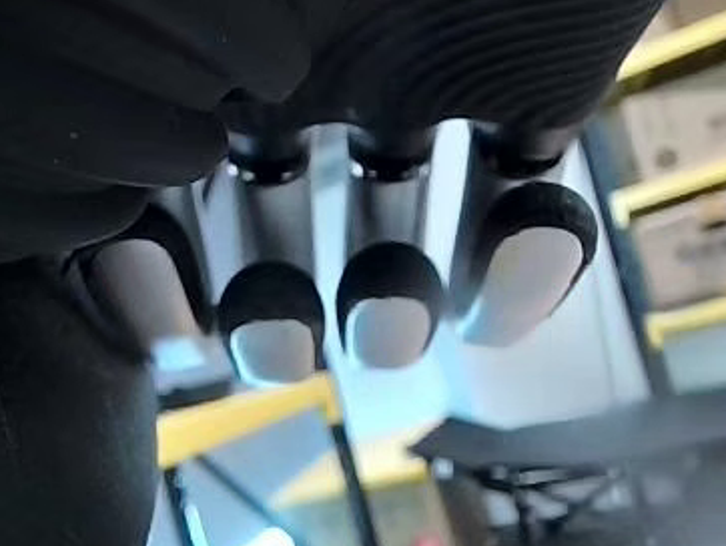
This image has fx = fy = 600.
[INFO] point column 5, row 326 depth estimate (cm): 8.6
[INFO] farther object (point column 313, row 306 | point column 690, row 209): point column 690, row 209
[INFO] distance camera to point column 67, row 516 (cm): 8.3
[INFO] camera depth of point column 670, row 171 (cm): 132.8
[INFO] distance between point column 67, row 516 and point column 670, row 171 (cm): 142.6
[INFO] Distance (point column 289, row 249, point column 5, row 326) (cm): 5.3
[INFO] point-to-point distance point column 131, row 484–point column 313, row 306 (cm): 4.6
